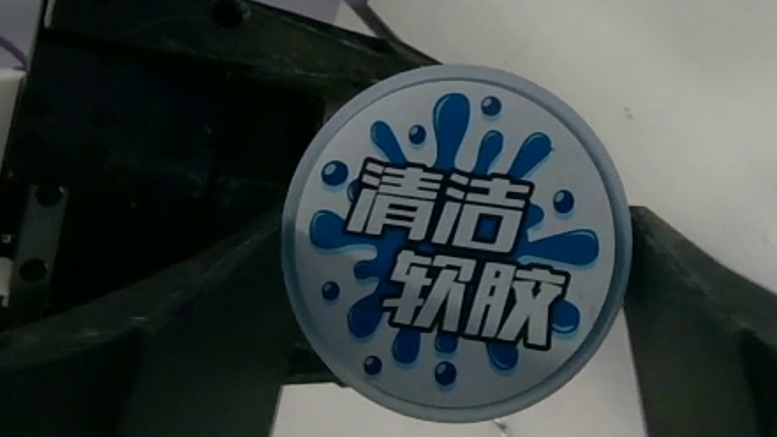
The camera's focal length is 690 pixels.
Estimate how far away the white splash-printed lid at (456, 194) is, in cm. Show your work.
Real size ≈ 6.3 cm
Opposite edges: (456, 67), (456, 420)
Apparent size = 420 − 67 = 353 px
Distance = focal length × real size / apparent size = 690 × 6.3 / 353 = 12.3 cm
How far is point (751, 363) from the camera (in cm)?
7.0
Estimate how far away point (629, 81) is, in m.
0.41
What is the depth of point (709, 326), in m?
0.08
